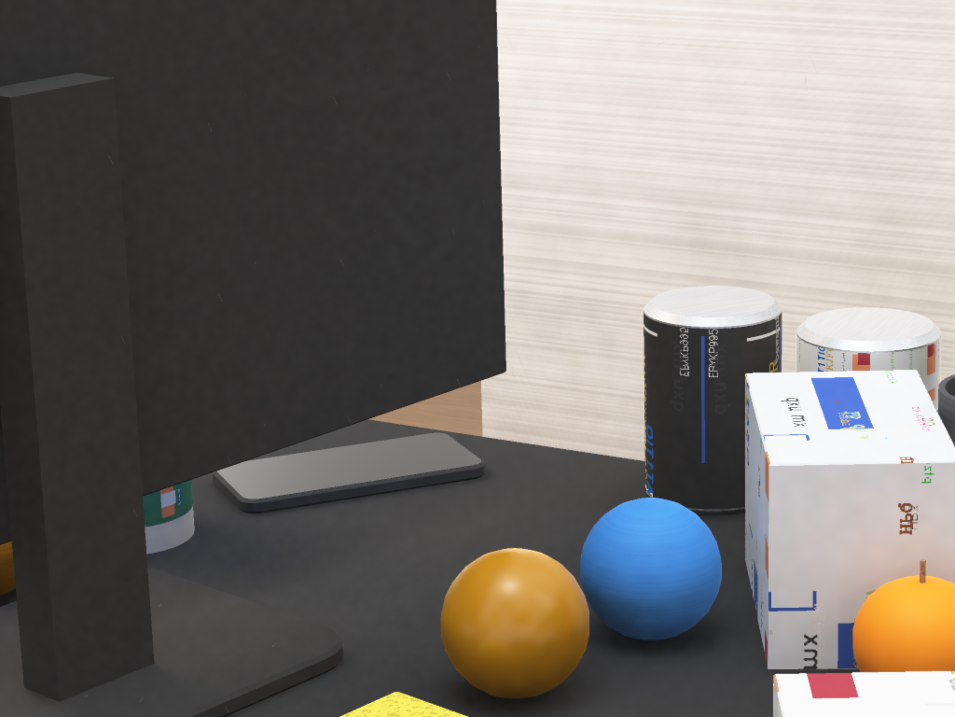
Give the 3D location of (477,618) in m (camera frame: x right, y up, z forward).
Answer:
(0.000, -0.113, 1.101)

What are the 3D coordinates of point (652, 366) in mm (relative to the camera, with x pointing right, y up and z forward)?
(93, -4, 1351)

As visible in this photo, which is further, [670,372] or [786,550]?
[670,372]

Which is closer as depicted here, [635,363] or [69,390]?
[69,390]

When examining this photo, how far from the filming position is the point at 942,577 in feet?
3.735

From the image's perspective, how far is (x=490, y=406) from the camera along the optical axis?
1.888 m

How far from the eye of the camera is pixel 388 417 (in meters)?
4.098

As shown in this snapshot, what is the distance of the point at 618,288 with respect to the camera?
5.926ft

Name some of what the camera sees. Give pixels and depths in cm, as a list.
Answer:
- box (840, 503): 113.0 cm
- phone (347, 472): 141.7 cm

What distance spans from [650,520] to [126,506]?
0.240m

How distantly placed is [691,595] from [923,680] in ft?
0.661

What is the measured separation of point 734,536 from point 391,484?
0.201 meters

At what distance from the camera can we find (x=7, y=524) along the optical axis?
1114 mm

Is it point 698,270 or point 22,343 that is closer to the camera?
point 22,343

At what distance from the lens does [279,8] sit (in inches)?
46.57

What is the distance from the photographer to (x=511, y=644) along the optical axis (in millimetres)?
1097

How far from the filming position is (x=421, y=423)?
4.064 meters

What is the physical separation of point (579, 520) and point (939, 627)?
0.309 meters
